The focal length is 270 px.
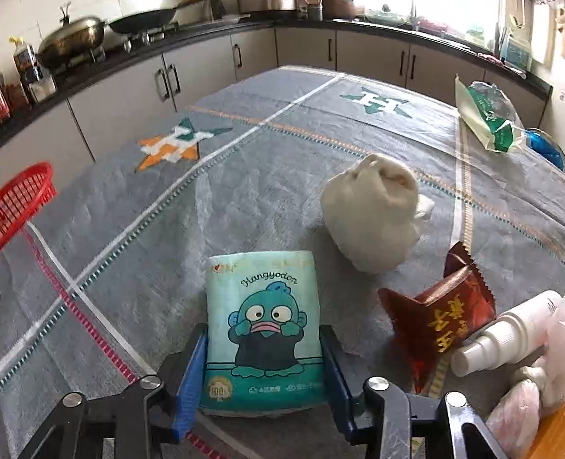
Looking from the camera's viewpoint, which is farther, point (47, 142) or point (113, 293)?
point (47, 142)

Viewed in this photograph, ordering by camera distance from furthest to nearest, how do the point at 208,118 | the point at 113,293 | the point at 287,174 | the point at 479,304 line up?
the point at 208,118
the point at 287,174
the point at 113,293
the point at 479,304

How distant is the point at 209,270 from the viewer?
12.4 cm

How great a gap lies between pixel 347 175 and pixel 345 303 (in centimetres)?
6.8

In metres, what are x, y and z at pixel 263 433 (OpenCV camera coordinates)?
(-0.007, 0.087, 0.092)

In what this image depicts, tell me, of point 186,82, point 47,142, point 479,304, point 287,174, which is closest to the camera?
point 479,304

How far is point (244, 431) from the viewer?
0.09m

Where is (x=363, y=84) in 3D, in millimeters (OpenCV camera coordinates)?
(139, -245, 398)

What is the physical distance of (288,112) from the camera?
303 millimetres

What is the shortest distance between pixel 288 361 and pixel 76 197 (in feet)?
0.79

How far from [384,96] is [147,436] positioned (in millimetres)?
450

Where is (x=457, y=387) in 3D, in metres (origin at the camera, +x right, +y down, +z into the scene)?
(0.092, 0.076, 0.100)

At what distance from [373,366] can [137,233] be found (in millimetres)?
170

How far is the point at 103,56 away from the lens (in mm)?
759

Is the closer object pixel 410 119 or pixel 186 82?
pixel 410 119

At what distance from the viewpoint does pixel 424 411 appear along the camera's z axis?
2.43 inches

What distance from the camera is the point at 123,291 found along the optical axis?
0.461ft

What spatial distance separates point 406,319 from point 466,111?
0.36 metres

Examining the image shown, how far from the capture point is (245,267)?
0.12 metres

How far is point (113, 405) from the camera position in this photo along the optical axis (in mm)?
58

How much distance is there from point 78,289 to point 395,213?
0.628 ft

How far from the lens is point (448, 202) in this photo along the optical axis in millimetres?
194

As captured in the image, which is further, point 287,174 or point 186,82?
point 186,82
